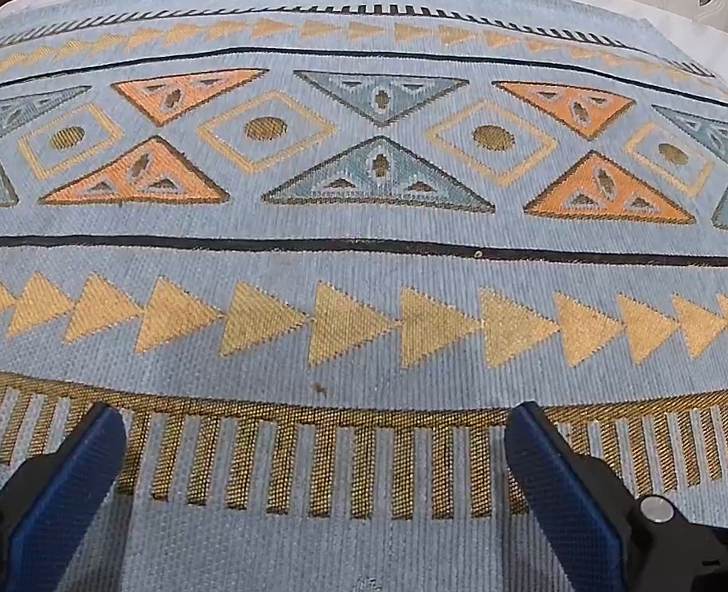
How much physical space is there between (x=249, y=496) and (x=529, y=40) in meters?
0.283

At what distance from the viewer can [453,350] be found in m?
0.145

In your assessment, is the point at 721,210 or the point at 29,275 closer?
the point at 29,275

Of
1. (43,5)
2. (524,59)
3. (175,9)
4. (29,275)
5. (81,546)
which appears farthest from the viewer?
(43,5)

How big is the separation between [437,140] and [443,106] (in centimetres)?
2.6

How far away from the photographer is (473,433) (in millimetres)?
130

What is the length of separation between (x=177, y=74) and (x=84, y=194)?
91 millimetres

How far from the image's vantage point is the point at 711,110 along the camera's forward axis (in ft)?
0.784

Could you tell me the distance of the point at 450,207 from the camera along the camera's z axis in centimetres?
17.8

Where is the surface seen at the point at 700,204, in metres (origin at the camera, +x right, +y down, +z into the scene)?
(0.162, -0.041, 0.189)

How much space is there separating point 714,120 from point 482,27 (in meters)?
0.161

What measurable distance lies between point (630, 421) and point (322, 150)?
0.153 metres

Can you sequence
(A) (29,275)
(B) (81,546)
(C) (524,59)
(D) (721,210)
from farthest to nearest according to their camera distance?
(C) (524,59) → (D) (721,210) → (A) (29,275) → (B) (81,546)

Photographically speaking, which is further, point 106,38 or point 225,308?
point 106,38

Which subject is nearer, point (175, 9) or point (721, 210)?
point (721, 210)

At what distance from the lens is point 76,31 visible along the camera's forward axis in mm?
256

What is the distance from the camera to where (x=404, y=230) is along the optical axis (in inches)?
6.70

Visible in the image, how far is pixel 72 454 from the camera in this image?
0.261ft

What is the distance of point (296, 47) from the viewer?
0.236m

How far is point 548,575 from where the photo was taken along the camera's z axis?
107 millimetres

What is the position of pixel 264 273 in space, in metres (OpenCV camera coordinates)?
(-0.032, -0.007, 0.157)

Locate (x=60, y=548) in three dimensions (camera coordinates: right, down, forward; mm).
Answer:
(-53, 47, 67)

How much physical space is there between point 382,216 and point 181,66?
148 mm
